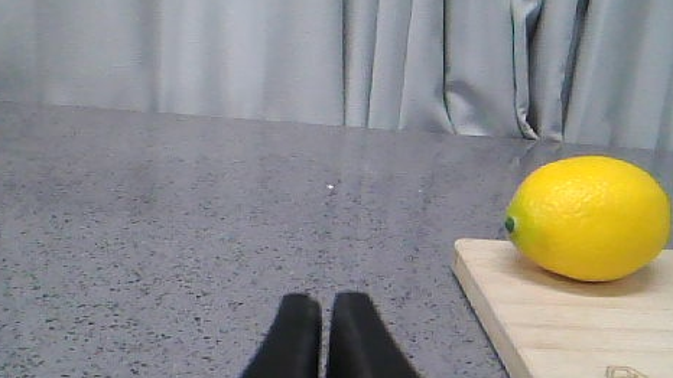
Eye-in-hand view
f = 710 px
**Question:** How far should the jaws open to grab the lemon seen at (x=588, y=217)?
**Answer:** 84 millimetres

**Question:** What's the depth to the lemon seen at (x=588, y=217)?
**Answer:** 350 millimetres

